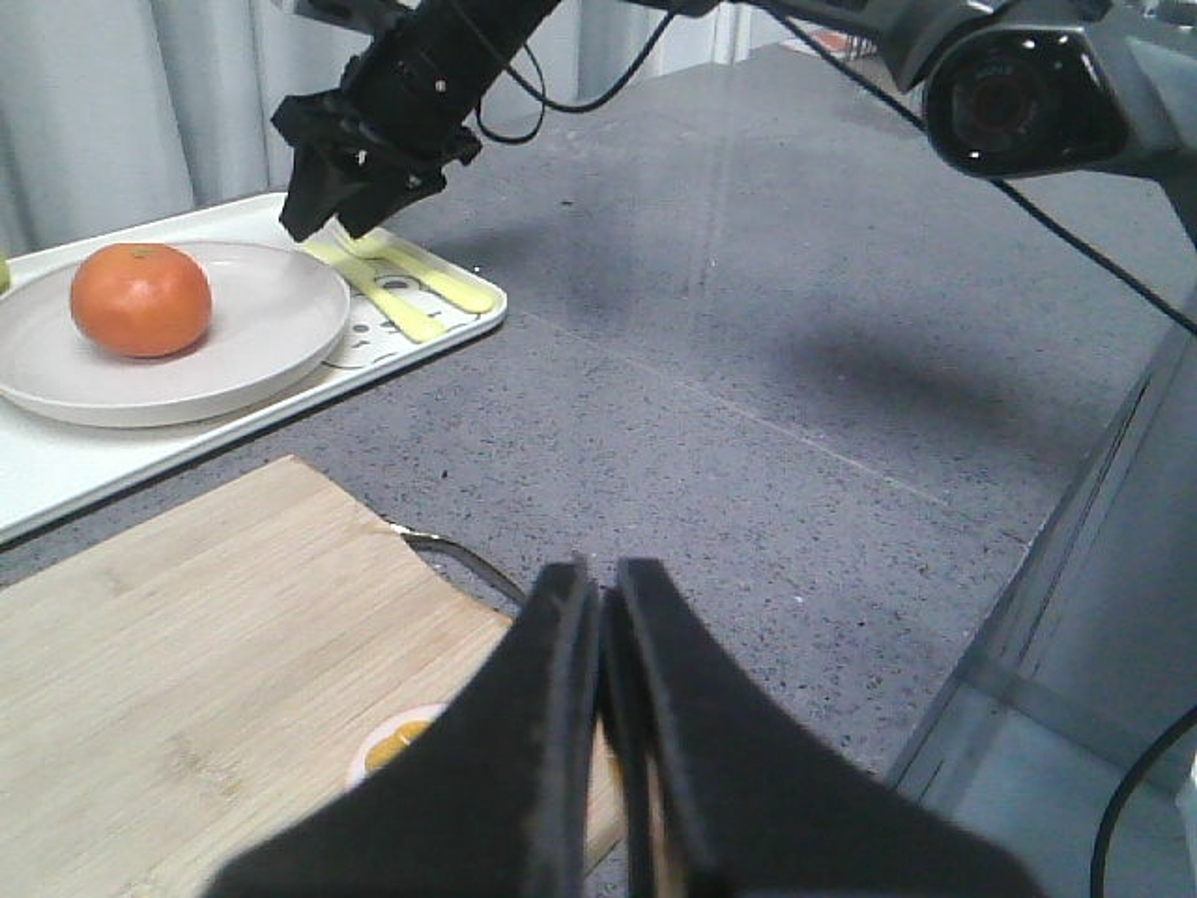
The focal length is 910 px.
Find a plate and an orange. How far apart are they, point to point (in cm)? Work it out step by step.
Plate: at (283, 328), depth ≈ 57.1 cm
Orange: at (141, 300), depth ≈ 49.4 cm
Difference across the image ≈ 5.0 cm
Depth difference = 57.1 − 49.4 = 7.7 cm
Straight-line distance = √(difference across the image² + depth difference²) = √(5.0² + 7.7²) = 9.2 cm
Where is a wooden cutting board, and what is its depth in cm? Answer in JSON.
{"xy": [169, 674], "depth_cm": 33.7}
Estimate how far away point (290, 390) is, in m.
0.512
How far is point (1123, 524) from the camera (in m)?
1.122
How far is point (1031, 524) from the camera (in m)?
0.456
